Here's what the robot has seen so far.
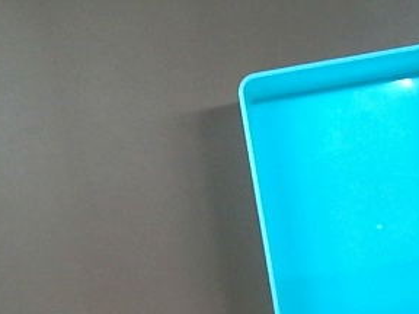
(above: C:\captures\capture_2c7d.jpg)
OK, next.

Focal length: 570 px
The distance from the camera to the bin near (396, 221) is 559 mm.
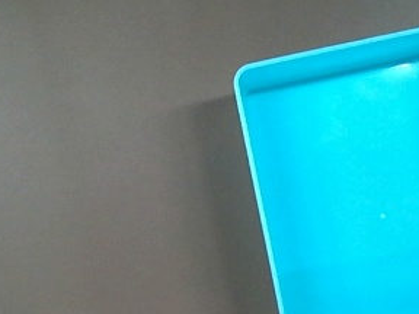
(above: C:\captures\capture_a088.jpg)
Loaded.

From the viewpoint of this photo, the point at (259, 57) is 549 mm away.
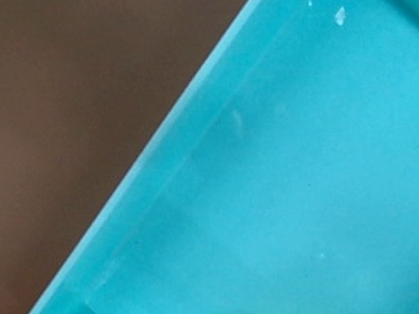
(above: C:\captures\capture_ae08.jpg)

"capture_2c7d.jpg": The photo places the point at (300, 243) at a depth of 561 mm.
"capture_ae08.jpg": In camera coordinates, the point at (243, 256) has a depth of 369 mm.
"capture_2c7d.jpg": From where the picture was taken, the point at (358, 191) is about 560 mm away.
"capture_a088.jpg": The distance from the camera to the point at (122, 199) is 553 mm.
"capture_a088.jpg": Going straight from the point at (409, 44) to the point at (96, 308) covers 380 mm.
